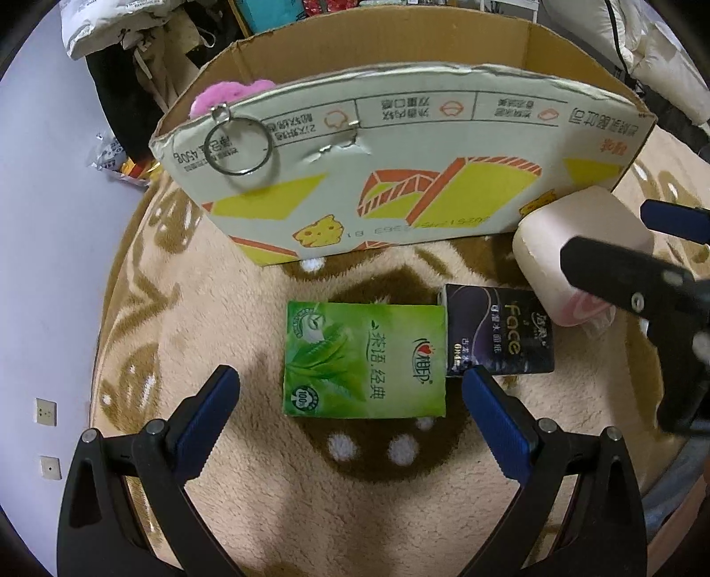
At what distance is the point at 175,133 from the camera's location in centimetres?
6.9

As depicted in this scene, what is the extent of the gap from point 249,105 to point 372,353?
0.343 ft

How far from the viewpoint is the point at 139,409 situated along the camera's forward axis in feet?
0.550

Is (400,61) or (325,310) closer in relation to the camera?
(325,310)

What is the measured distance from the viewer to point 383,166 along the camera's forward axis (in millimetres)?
100

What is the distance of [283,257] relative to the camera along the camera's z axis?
0.163 meters

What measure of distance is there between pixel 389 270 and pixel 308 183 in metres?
0.075

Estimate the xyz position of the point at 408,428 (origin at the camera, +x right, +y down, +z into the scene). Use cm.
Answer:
(3.1, 7.4, 13.1)

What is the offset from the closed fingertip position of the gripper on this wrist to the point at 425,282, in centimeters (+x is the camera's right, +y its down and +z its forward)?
(4.3, -3.9, 2.5)

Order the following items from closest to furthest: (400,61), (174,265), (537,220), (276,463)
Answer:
1. (537,220)
2. (276,463)
3. (400,61)
4. (174,265)

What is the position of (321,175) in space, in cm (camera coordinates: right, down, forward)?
(-1.2, -4.6, 10.2)

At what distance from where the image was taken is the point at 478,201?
122mm

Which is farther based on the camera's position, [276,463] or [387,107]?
[276,463]

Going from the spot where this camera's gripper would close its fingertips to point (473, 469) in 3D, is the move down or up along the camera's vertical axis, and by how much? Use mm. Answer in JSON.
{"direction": "down", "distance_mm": 63}

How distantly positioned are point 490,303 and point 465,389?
0.046 meters

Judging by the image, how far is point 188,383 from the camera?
0.523ft

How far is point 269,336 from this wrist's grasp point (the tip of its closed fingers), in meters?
0.058

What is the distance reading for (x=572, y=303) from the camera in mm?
94

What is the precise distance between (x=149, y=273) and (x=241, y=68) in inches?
8.08

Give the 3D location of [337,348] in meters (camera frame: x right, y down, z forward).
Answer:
(-0.006, 0.025, 0.115)

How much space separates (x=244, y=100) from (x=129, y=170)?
0.990m

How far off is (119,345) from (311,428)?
216 millimetres

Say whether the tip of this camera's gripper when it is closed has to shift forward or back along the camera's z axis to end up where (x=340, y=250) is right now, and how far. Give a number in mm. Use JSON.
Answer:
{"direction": "forward", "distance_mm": 30}

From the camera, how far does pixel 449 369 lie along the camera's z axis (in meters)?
0.116

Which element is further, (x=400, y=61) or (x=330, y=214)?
(x=400, y=61)

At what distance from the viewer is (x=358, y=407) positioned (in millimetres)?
109

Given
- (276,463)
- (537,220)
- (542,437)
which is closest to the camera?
(542,437)
